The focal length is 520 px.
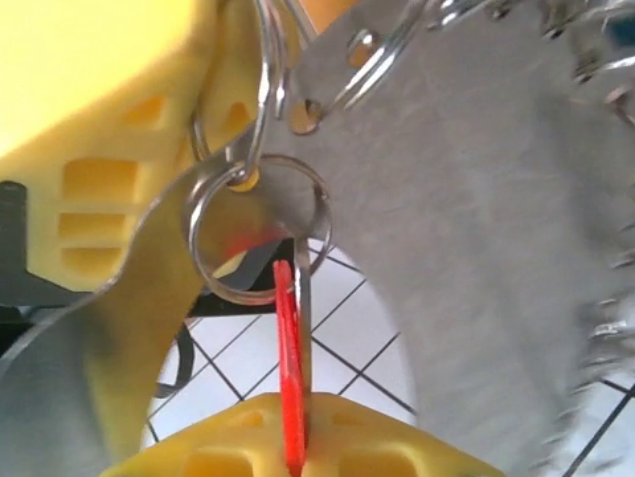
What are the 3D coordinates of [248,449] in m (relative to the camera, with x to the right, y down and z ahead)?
(-0.010, 0.029, 0.071)

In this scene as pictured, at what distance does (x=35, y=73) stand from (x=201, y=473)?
0.186 feet

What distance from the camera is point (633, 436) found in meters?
0.348

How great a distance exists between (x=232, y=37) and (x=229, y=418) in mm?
55

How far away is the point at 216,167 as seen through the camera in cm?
7.4

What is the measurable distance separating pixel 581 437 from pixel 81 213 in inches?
15.09

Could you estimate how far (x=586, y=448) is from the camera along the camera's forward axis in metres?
0.356

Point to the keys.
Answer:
[289,345]

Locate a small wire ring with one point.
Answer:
(257,232)

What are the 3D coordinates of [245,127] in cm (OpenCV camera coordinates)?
(-1.0, -1.6, 7.3)

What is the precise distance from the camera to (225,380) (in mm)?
602

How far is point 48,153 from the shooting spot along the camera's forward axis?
0.064m

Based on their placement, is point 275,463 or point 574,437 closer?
point 275,463

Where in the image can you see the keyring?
[324,206]

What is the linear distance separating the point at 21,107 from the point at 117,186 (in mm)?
16

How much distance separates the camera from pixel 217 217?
0.085 meters

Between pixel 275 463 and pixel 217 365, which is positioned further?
pixel 217 365

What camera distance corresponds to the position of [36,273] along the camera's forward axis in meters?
0.084

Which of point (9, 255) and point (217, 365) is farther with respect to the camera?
point (217, 365)

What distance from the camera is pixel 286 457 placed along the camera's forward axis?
0.069 meters
